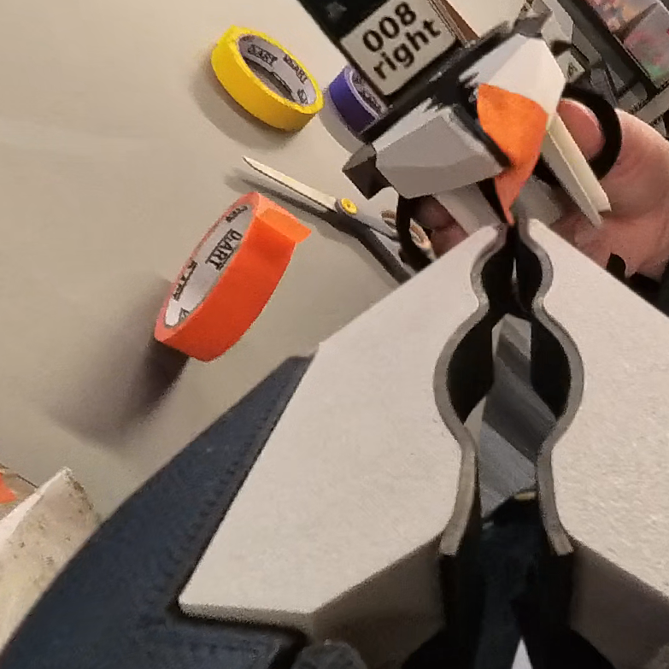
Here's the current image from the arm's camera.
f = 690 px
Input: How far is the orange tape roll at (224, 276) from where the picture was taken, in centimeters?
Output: 38 cm
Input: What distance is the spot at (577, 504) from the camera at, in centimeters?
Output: 7 cm
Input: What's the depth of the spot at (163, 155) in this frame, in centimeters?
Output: 53 cm
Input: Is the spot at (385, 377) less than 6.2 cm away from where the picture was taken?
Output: no
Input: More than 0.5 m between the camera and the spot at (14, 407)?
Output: no
